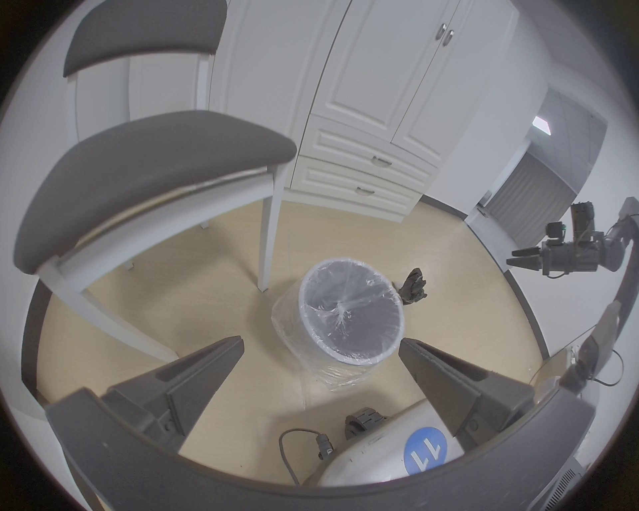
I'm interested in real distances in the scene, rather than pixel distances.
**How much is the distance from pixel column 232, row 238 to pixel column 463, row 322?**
The distance is about 119.1 cm.

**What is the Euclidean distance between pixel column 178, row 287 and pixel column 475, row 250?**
About 236.4 cm.

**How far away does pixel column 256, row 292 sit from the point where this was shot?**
It's 52.5 cm away.

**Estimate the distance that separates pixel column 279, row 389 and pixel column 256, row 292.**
approx 29.2 cm

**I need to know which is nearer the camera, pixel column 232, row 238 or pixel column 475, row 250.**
Pixel column 232, row 238 is the nearer one.

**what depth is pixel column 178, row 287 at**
Roughly 44.1 cm.

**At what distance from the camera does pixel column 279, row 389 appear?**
36.9 cm.

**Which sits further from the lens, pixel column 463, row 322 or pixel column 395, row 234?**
Pixel column 395, row 234 is more distant.

